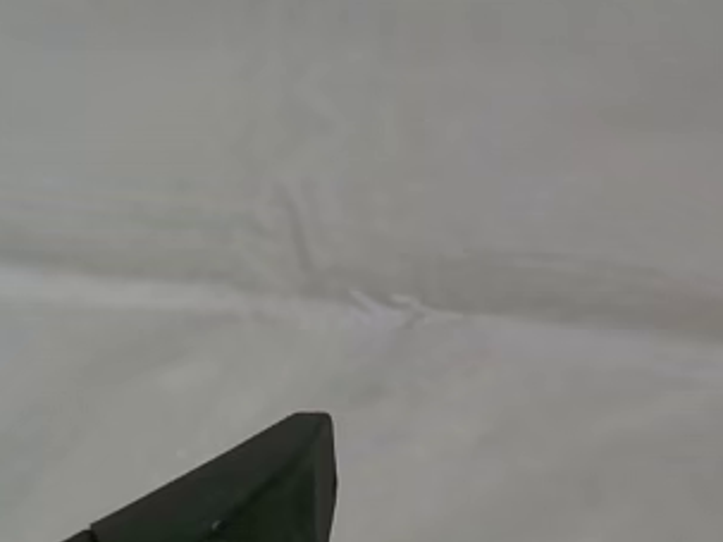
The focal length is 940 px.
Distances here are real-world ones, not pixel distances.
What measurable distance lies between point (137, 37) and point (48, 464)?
0.135 metres

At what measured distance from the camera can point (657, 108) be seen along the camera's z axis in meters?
0.285

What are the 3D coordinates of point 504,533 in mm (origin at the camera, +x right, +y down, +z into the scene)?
(42, 77, 271)

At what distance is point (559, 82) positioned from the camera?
0.955 feet

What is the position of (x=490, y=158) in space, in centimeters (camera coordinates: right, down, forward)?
(4.0, -3.5, 29.0)

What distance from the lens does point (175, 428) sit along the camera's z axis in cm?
29.2

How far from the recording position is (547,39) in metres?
0.294

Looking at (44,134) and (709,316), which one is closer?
(709,316)

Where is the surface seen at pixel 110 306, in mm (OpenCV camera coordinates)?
(-75, 11, 301)

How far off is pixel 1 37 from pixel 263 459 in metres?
0.268

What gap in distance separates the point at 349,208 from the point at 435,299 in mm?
39

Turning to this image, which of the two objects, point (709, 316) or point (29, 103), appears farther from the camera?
point (29, 103)

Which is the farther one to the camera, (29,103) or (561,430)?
(29,103)

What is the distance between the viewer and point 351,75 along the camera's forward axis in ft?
0.989

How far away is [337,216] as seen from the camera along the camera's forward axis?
11.60 inches

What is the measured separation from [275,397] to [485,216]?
0.084m

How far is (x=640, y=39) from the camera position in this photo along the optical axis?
289 mm

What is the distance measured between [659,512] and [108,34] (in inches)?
8.93

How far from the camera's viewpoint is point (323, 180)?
0.975 ft

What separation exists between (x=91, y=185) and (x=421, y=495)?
140 mm

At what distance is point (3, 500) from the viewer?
0.973 feet
